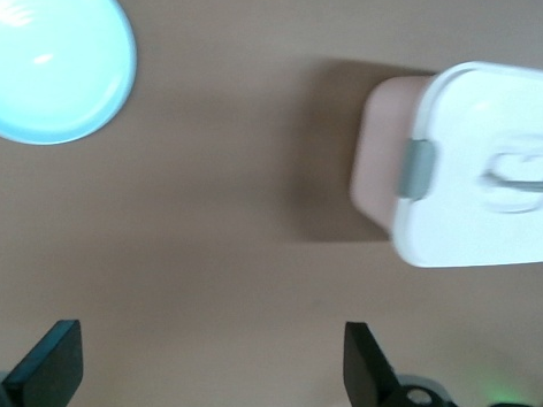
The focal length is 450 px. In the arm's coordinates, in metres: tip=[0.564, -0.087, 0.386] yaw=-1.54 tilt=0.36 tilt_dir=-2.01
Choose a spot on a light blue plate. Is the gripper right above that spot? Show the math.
Light blue plate: at (36, 58)
Spot straight below the gripper: (125, 155)
Offset right in the picture ≈ -0.084 m
Offset up in the picture ≈ 0.114 m
Picture right, in the arm's axes = (cos(yaw), sin(yaw)) = (cos(-1.54), sin(-1.54)) = (0.031, -1.000)
Picture up, in the arm's axes = (-sin(yaw), cos(yaw)) = (1.000, 0.031)
Move = offset right × picture right + offset up × picture up = -0.084 × (0.031, -1.000) + 0.114 × (1.000, 0.031) = (0.111, 0.088) m
Goal = tip + move = (0.564, -0.087) + (0.111, 0.088) = (0.675, 0.001) m
Length of the move = √(0.111² + 0.088²) = 0.142 m
Lined up (within 0.02 m)? 0.142 ≥ 0.02, so no
